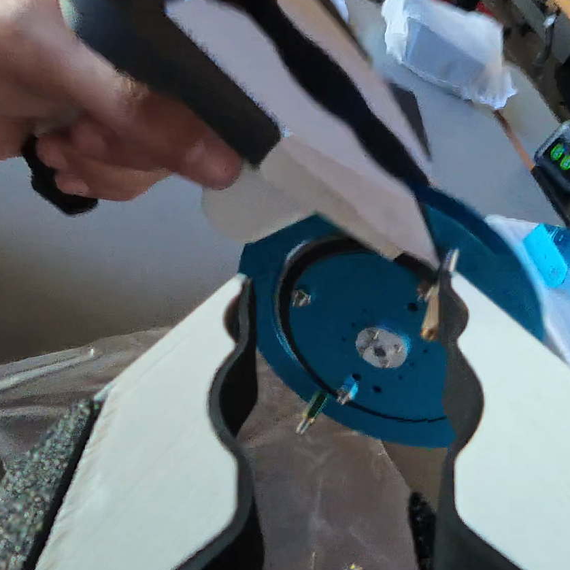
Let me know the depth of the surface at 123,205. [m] 0.345
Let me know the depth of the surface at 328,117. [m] 0.159
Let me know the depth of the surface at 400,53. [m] 0.660
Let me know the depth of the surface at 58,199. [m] 0.241
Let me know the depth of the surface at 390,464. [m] 0.299
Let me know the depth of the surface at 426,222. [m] 0.167
